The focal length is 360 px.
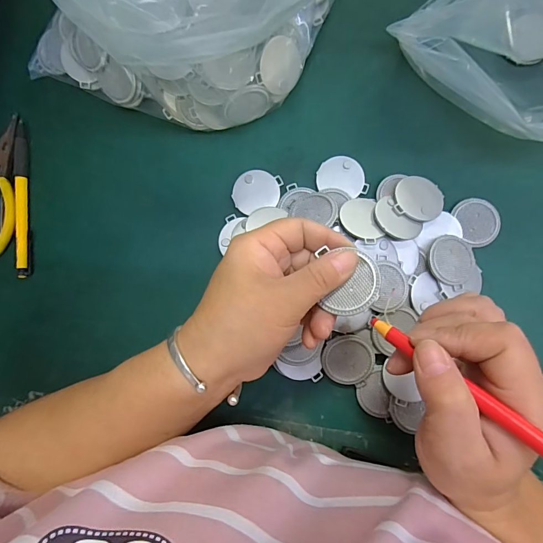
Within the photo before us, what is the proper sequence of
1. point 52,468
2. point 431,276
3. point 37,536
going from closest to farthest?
1. point 37,536
2. point 52,468
3. point 431,276

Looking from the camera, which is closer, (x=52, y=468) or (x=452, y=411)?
(x=452, y=411)

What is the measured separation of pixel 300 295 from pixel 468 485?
12.1 centimetres

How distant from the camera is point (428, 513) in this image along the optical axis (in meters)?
0.188

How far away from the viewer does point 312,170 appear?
31.7 cm

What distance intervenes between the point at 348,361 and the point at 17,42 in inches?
16.37

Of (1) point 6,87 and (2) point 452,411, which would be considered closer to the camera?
(2) point 452,411

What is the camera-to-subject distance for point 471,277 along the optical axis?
0.297 metres

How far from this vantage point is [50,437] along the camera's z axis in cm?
21.6

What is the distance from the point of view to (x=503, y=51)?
1.035 feet

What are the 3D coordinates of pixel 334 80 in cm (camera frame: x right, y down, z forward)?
(5.7, -17.1, 32.6)

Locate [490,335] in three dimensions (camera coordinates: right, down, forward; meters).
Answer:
(0.100, 0.029, 0.167)

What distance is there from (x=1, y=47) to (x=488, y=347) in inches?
18.11

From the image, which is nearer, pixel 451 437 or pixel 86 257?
pixel 451 437

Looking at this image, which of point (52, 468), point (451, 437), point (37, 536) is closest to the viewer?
point (37, 536)

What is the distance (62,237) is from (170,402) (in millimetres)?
203

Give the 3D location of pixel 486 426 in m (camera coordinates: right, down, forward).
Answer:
(0.099, 0.072, 0.169)

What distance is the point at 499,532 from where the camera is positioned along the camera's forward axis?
0.195 meters

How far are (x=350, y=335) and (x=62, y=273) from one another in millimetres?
251

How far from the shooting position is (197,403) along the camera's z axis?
21.2 cm

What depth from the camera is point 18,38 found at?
1.118ft

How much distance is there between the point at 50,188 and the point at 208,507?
11.78 inches

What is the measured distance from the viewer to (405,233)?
29.2 cm
